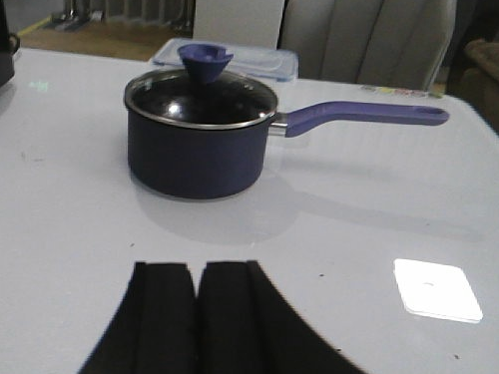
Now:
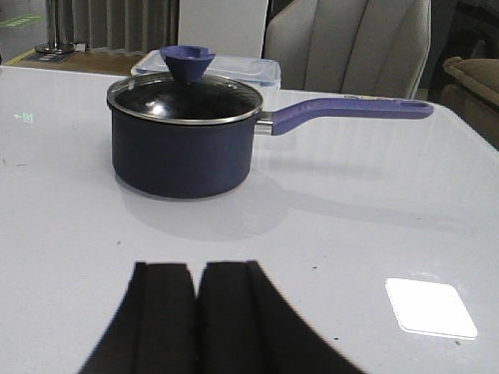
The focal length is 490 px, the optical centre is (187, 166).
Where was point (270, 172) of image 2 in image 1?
[283, 171]
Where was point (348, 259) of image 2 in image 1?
[355, 268]
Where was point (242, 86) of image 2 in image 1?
[258, 85]
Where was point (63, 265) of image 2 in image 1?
[78, 268]
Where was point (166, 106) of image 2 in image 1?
[182, 108]
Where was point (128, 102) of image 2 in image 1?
[144, 103]
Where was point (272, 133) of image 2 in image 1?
[286, 135]
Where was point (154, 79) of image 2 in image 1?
[170, 75]
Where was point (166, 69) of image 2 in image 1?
[183, 66]
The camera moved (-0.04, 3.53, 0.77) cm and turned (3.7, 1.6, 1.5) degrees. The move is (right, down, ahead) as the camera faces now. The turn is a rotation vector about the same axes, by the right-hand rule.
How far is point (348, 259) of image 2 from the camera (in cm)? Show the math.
Same point in image 1: (355, 268)
Lens distortion: small
Corrected for the turn = (355, 268) rotated by (-3.7, -1.6, -1.5) degrees = (345, 296)
Disparity in y = 296 - 259 = 37 px
Pixels from centre = 296 - 166 = 130 px
Depth = (focal length × move down - pixels from centre × move ahead) / disparity = (490 × 3.53 - 130 × 0.77) / 37 = (1729.7 - 100.1) / 37 = 1629.6 / 37 = 44.0 cm
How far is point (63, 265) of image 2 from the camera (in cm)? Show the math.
Same point in image 1: (78, 268)
Lens distortion: small
Corrected for the turn = (78, 268) rotated by (-3.7, -1.6, -1.5) degrees = (65, 305)
Disparity in y = 305 - 265 = 40 px
Pixels from centre = 305 - 166 = 139 px
Depth = (focal length × move down - pixels from centre × move ahead) / disparity = (490 × 3.53 - 139 × 0.77) / 40 = (1729.7 - 107.03) / 40 = 1622.67 / 40 = 40.6 cm
